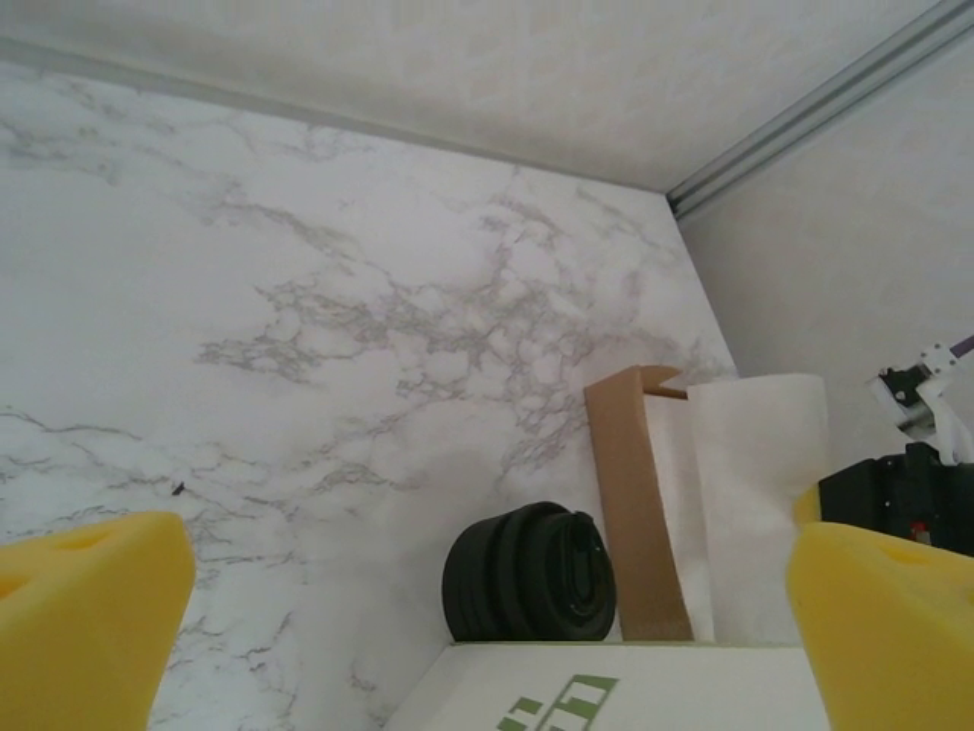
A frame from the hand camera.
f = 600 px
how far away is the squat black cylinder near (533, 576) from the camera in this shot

12.0 inches.

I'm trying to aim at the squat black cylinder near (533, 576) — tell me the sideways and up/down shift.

0.8 inches right, 6.8 inches down.

